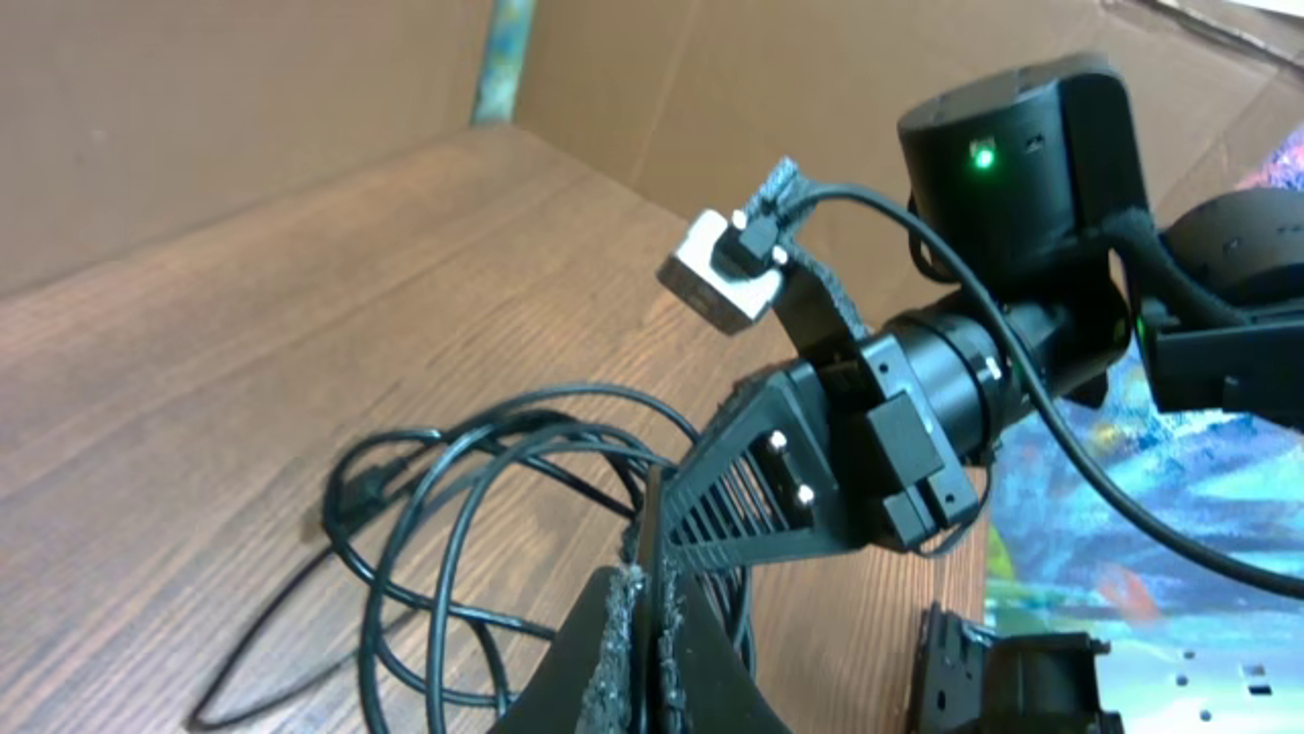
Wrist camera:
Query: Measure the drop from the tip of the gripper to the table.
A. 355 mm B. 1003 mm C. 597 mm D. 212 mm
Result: A.
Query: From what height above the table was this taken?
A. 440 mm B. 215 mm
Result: A.
